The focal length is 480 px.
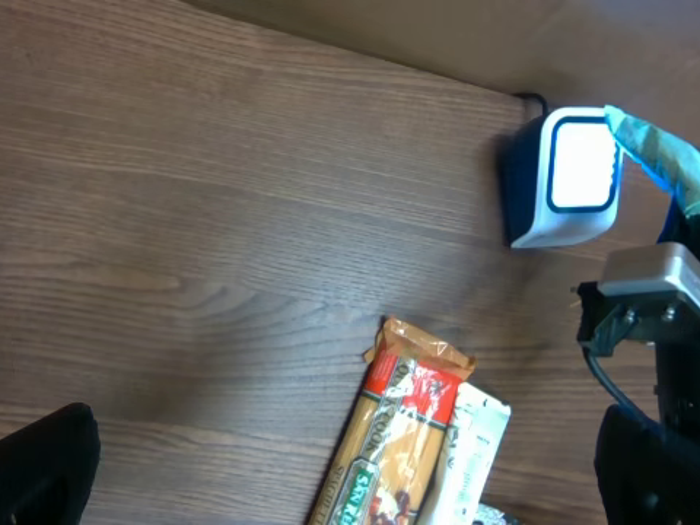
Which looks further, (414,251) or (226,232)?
(414,251)

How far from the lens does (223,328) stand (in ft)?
1.371

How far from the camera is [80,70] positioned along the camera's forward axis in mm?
418

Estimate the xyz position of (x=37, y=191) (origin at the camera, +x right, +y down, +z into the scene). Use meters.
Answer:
(-0.268, -0.061, 0.397)

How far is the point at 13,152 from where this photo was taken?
39.7 cm

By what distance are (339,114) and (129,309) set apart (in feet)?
0.878

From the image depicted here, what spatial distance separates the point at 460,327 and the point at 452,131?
202mm

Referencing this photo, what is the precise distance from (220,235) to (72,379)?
172mm

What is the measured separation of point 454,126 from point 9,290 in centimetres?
43.9

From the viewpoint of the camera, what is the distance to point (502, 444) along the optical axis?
1.523 ft

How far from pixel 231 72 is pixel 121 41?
3.98 inches

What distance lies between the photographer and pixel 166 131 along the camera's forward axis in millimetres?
429

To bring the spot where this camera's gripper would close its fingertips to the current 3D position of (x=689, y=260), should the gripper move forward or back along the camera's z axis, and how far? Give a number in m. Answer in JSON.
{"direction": "forward", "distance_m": 0.170}

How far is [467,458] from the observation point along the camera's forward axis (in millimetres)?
420

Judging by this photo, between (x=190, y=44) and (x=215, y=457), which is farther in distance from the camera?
(x=190, y=44)

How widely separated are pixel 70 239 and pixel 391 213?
290mm

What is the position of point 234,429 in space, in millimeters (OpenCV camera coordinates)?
(-101, 145, 409)

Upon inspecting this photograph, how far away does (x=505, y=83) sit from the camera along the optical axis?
1.646ft

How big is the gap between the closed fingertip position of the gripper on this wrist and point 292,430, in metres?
0.348

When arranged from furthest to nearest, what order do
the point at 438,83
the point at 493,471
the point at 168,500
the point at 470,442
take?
the point at 438,83 → the point at 493,471 → the point at 470,442 → the point at 168,500

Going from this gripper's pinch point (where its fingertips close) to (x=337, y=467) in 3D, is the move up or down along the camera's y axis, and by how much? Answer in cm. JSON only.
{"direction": "down", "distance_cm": 14.4}

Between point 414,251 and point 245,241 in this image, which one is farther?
point 414,251

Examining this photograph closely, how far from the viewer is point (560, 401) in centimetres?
48.4

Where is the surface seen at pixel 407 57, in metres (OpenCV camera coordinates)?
(0.058, -0.209, 0.483)

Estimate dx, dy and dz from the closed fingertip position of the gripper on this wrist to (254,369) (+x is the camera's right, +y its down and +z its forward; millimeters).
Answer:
(-82, 61, 324)

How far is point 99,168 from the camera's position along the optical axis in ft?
1.350

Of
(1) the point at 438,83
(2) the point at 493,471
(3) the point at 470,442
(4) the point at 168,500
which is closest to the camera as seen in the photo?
(4) the point at 168,500
